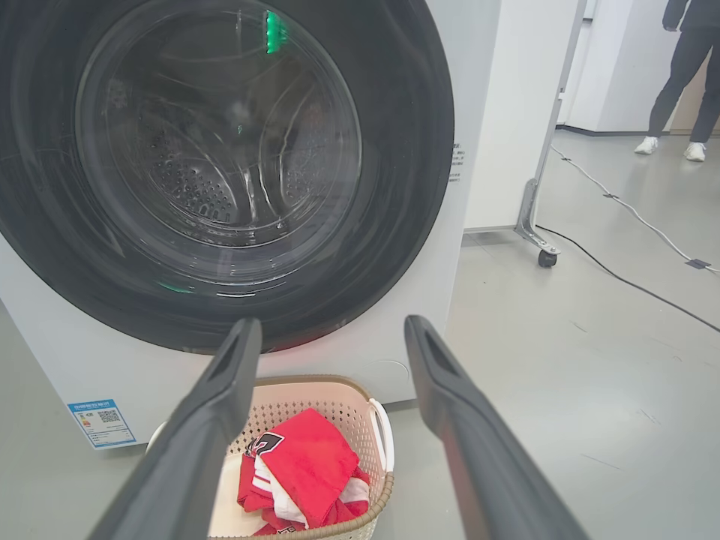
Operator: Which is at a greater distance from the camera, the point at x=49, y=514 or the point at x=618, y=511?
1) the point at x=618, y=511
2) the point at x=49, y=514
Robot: 1
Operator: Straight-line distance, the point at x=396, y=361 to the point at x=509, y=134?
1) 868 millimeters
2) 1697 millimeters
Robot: 1
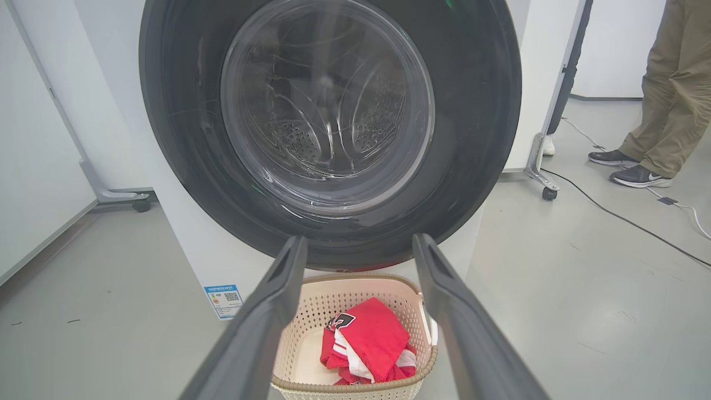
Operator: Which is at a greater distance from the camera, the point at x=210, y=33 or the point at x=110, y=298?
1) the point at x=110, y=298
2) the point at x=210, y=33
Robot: 1
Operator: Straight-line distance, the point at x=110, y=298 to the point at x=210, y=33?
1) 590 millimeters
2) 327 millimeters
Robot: 1
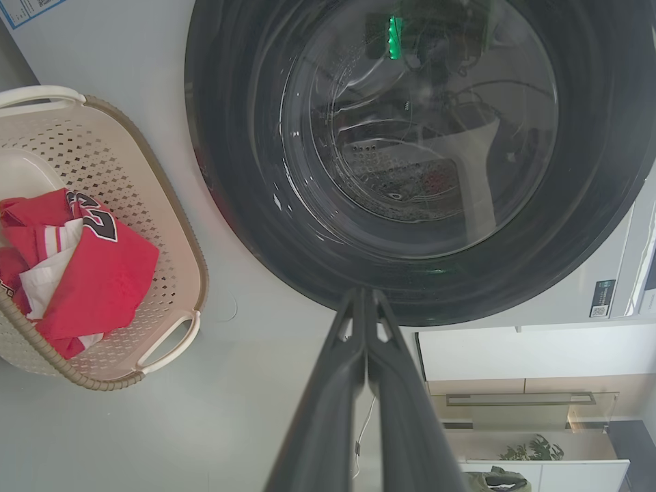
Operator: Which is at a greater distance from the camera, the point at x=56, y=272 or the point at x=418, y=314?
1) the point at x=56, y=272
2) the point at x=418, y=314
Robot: 2
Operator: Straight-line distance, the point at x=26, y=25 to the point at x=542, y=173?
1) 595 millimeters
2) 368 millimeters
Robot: 1
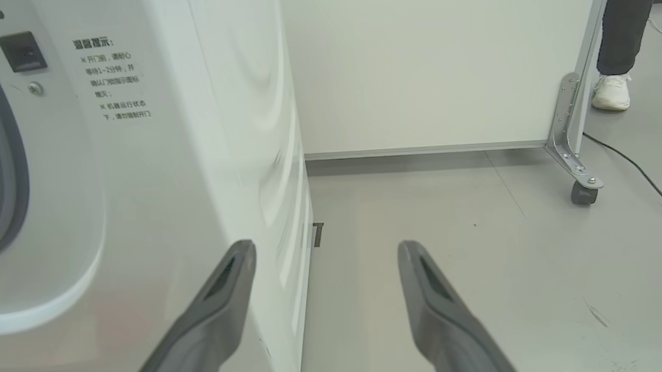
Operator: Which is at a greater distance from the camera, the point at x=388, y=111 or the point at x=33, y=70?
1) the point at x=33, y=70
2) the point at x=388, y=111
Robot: 2
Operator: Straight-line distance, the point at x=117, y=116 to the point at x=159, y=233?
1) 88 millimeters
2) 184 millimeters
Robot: 1
